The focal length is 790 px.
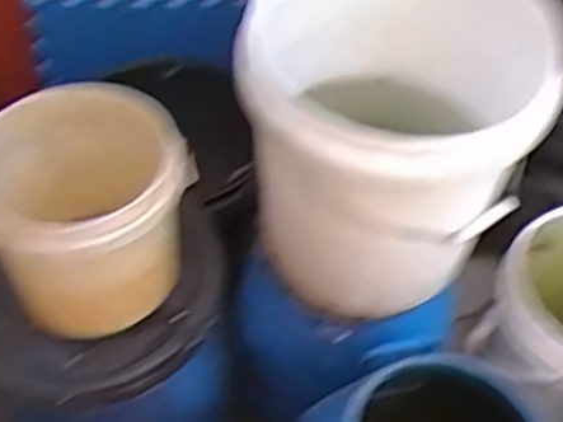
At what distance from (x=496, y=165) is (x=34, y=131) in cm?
51.9

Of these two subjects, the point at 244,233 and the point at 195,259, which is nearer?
the point at 195,259

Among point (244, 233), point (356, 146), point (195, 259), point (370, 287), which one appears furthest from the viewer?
point (244, 233)

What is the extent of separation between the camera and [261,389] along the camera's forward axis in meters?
1.167

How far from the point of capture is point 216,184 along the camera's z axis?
1201 mm

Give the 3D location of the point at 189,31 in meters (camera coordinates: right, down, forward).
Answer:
(-0.158, -0.310, 1.352)

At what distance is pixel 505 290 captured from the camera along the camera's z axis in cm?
121.4

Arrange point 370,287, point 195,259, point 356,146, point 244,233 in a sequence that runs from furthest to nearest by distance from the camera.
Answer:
point 244,233 > point 195,259 > point 370,287 > point 356,146

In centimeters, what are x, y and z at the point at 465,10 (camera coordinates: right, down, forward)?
(24.6, -26.7, 105.9)

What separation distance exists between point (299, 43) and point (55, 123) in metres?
0.300

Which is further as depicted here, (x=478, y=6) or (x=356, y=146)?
(x=478, y=6)

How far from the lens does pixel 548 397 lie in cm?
113.4

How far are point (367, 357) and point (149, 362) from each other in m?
0.270

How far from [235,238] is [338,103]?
0.356 meters

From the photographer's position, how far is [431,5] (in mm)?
1018

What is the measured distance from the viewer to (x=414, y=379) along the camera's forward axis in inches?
38.86

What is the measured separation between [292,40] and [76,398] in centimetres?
47.5

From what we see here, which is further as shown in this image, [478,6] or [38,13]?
[38,13]

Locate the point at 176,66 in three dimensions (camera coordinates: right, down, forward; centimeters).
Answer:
(-18.8, -25.7, 139.6)

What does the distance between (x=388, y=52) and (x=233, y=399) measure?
56.4 cm

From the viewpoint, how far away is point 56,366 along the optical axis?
2.998 ft

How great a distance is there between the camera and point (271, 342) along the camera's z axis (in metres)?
1.114

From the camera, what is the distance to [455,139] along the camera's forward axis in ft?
2.328
